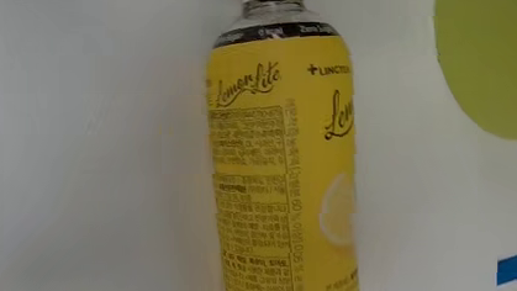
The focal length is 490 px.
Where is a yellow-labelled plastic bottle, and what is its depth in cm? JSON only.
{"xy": [281, 112], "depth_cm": 18.3}
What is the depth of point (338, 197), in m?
0.197
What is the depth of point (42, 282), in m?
0.225
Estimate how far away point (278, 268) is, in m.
0.199
